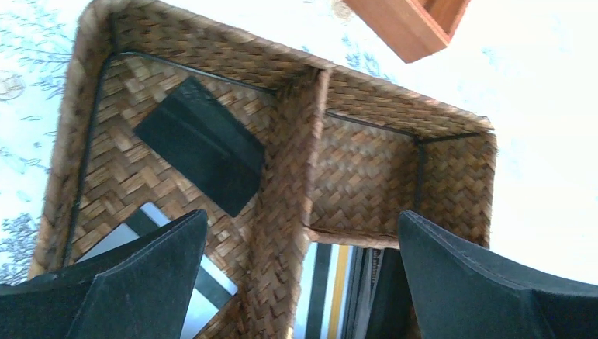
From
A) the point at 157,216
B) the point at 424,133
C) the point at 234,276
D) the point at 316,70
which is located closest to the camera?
the point at 316,70

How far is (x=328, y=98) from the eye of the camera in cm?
23.2

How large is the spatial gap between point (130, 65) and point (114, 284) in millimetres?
157

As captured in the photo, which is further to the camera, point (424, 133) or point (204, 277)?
point (424, 133)

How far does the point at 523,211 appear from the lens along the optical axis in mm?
375

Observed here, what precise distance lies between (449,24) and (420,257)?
0.779ft

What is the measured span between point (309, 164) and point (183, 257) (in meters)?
0.07

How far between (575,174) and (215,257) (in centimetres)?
47.1

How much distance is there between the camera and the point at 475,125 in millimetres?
237

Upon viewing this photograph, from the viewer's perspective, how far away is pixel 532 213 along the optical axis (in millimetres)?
382

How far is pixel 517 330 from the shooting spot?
6.4cm

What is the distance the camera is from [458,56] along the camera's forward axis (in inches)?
13.14

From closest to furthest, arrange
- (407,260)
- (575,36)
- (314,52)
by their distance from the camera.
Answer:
(407,260), (314,52), (575,36)

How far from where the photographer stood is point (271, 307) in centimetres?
18.1

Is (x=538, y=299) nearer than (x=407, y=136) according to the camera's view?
Yes

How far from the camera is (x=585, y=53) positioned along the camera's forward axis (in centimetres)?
44.1

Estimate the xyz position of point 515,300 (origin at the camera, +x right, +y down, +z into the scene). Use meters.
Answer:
(0.044, 0.026, 0.065)

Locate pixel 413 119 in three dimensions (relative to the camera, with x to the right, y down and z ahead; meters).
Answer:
(0.087, -0.038, 0.251)

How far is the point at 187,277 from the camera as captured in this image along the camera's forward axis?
12.6 centimetres

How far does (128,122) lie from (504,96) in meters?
0.37

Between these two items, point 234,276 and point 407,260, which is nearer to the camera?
point 407,260

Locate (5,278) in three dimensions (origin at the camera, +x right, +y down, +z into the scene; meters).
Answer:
(-0.156, 0.058, 0.178)

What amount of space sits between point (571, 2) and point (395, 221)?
40.1cm
